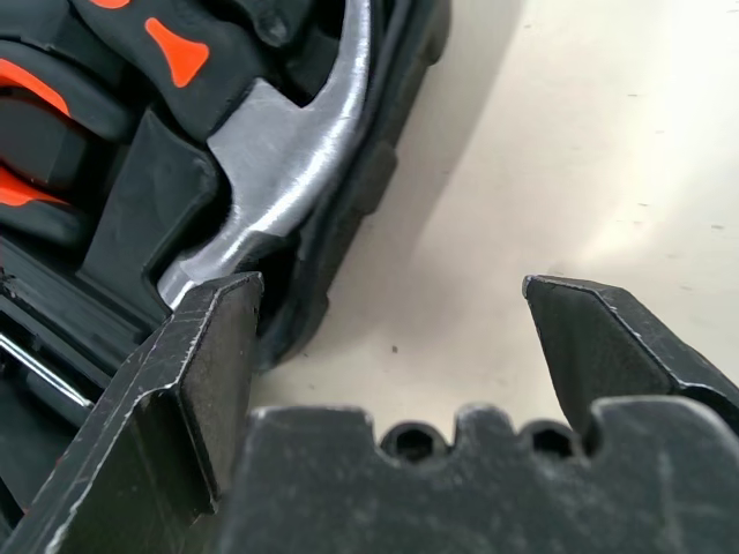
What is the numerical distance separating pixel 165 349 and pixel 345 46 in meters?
0.077

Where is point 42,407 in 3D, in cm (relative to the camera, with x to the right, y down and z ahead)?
(-10.5, 4.4, 14.5)

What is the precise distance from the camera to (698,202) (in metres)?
0.105

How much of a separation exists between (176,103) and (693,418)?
12.8 centimetres

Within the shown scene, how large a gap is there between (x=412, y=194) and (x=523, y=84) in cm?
4.0

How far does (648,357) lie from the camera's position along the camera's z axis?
0.210 feet

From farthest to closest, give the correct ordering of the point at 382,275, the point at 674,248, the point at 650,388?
the point at 382,275 → the point at 674,248 → the point at 650,388

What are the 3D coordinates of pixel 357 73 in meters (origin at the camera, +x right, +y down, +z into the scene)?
(-0.002, -0.044, 0.101)

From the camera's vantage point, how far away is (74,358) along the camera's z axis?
0.434 feet

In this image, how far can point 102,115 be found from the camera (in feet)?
0.418

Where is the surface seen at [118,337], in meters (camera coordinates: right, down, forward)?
(-0.072, 0.019, 0.130)

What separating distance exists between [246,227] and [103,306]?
58mm

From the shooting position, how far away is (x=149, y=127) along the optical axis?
12.3 cm

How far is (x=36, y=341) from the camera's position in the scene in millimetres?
140

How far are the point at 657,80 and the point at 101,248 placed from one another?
0.512ft

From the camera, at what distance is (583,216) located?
11.4 cm

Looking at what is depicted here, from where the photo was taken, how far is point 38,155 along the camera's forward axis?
0.135 m

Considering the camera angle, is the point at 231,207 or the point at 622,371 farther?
the point at 231,207

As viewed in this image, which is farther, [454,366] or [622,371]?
[454,366]

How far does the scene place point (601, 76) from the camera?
114 mm

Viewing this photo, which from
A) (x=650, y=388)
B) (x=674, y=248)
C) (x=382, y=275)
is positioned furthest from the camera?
(x=382, y=275)

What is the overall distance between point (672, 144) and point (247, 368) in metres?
0.110
